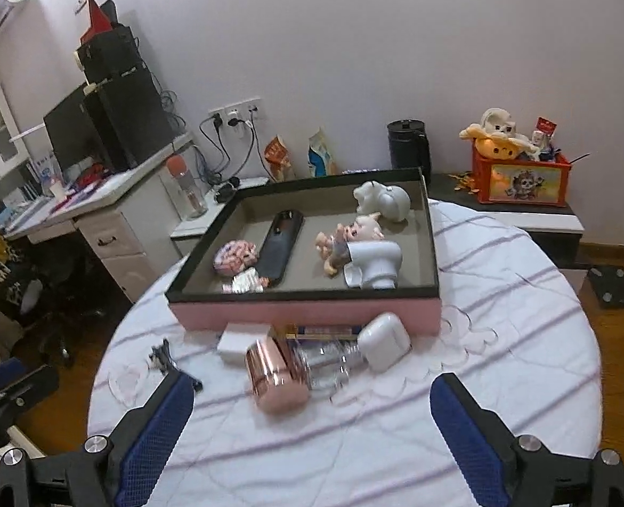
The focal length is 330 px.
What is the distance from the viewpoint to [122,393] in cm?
29.7

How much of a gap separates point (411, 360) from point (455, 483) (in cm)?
11.6

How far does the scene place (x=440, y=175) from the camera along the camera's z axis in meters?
1.149

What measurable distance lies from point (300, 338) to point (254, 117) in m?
1.146

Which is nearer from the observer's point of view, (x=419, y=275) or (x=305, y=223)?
(x=419, y=275)

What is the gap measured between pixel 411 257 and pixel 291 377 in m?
0.200

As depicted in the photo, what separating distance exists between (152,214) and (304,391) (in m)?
1.085

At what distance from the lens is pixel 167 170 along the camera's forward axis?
118.1cm

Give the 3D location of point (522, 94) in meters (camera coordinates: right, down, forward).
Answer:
(0.732, -0.584, 0.884)

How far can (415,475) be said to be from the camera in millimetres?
182

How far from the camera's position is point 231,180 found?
135.6 centimetres

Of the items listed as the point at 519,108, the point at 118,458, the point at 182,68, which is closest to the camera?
the point at 118,458

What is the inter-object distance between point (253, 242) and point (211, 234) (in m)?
0.066

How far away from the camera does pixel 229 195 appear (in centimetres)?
124.8

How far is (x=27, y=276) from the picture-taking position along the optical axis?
3.717 feet

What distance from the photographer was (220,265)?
40.3 cm

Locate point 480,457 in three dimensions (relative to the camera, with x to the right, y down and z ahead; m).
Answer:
(0.045, 0.052, 0.066)

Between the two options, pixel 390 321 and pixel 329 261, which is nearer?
pixel 390 321

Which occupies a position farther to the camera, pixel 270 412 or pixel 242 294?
pixel 242 294

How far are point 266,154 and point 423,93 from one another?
0.611 meters

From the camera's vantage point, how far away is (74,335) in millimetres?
1557

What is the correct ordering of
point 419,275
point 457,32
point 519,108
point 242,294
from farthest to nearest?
point 519,108
point 457,32
point 419,275
point 242,294

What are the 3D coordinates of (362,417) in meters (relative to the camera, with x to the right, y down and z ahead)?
(0.040, 0.127, 0.232)
